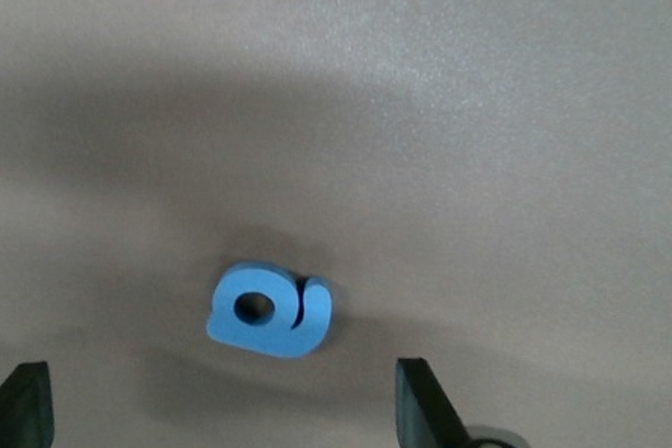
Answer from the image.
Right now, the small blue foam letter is 0.8 inches from the gripper tips.
